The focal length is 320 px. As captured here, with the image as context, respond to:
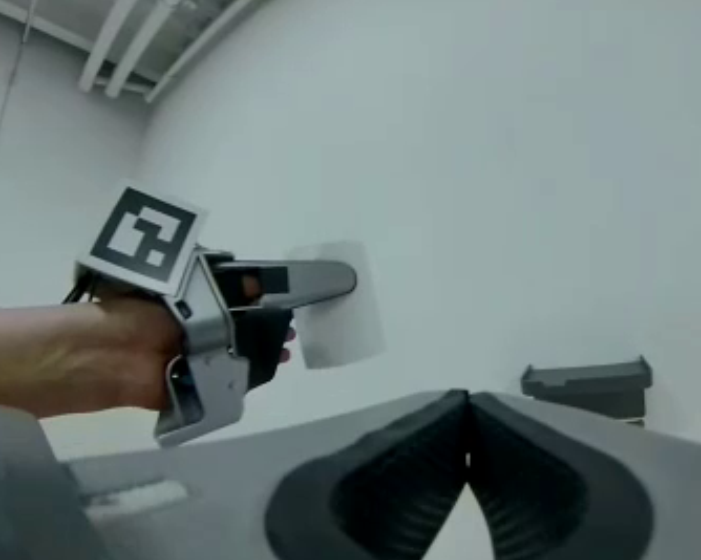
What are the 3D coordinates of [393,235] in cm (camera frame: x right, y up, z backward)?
(8.2, 8.6, -61.7)

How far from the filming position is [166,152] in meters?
1.614

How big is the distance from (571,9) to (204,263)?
2.399 feet

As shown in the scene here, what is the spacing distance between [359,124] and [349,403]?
0.621 meters

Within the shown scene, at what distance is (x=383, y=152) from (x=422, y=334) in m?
0.388

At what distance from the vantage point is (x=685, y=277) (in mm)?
284

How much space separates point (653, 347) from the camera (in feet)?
1.032

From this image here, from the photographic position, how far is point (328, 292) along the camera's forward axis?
9.77 inches

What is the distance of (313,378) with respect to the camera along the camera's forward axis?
29.48 inches

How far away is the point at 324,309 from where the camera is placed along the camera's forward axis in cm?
27.4

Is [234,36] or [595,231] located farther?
[234,36]

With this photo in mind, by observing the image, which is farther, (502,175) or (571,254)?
(502,175)

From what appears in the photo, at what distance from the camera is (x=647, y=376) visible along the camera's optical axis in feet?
0.863

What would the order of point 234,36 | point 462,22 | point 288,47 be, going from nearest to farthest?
point 462,22
point 288,47
point 234,36

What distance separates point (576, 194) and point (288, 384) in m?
0.758

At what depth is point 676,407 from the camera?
11.28 inches

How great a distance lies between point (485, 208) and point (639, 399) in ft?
1.275

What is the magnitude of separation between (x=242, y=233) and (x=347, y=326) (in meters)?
0.797

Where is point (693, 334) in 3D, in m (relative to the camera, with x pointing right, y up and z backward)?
(0.462, -0.099, -0.275)

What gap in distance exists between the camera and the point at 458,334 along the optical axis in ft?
1.709

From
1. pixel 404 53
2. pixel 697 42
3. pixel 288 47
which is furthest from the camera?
pixel 288 47

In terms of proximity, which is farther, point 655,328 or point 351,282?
point 655,328

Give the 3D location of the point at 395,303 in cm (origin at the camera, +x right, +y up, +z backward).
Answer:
(8.4, -4.5, -60.8)
